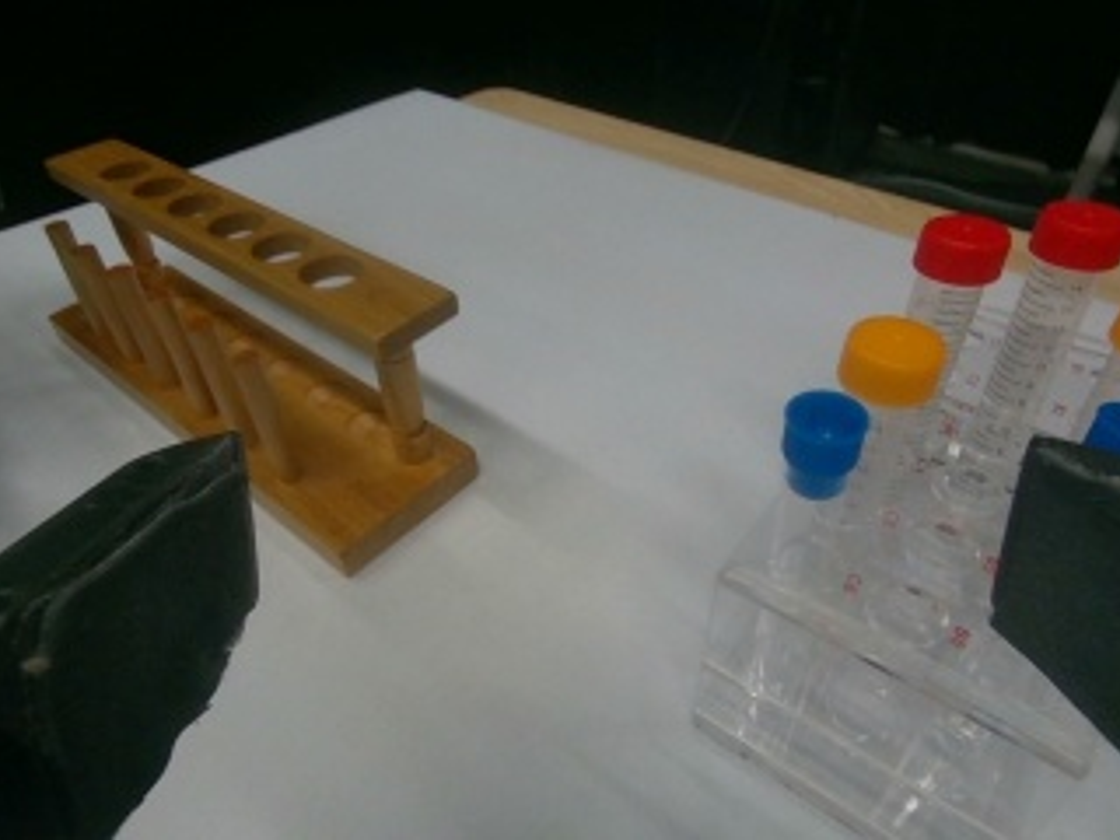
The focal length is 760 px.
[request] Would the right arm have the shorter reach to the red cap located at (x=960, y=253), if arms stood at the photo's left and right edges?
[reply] yes
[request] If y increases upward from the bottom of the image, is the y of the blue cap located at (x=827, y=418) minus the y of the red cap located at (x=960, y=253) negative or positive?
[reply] negative
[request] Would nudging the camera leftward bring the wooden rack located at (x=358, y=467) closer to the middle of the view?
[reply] yes
